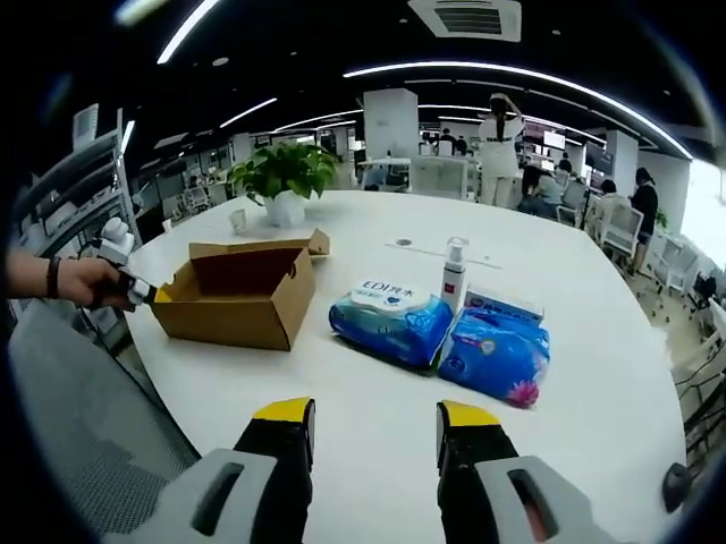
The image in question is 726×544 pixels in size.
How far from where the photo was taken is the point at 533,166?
223.4cm

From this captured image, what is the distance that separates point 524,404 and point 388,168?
14.820ft

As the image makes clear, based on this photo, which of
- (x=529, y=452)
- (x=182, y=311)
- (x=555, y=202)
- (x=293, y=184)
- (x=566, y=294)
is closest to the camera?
(x=529, y=452)

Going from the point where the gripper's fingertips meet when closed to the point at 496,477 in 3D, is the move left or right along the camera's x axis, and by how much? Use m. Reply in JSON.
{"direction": "right", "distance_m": 0.024}

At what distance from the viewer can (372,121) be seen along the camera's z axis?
4.384 metres

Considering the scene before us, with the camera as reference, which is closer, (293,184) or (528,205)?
(293,184)

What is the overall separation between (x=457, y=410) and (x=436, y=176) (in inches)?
77.99

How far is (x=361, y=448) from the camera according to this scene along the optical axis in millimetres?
203

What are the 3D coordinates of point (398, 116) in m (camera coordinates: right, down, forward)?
(0.520, -3.909, 4.265)

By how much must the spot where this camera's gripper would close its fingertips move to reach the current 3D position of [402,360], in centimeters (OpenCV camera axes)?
(2.2, 2.9, 15.6)

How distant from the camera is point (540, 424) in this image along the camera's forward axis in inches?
7.65

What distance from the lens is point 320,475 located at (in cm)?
17.7

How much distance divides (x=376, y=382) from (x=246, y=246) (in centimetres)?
49.8

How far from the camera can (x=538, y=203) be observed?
7.251ft

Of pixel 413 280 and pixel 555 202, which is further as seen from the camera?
pixel 555 202

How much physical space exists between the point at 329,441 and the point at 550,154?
383.3cm

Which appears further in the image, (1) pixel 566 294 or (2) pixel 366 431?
(1) pixel 566 294

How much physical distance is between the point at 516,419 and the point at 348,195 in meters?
1.161

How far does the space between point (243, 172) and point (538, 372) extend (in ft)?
2.951

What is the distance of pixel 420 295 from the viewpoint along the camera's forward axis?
0.978ft

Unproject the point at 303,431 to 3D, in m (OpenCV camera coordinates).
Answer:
(-0.027, 0.052, 0.076)

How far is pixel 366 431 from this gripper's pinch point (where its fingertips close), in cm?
12.9

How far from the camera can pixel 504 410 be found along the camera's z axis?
22.1cm

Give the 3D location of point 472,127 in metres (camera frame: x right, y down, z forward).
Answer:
(2.461, -4.174, 4.664)

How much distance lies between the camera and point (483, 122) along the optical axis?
1.974 meters

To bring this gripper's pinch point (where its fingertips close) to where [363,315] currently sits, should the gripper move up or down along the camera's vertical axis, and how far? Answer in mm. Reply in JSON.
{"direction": "up", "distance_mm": 26}

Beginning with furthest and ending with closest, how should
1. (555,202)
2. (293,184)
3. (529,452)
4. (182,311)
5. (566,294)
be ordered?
(555,202)
(293,184)
(566,294)
(182,311)
(529,452)
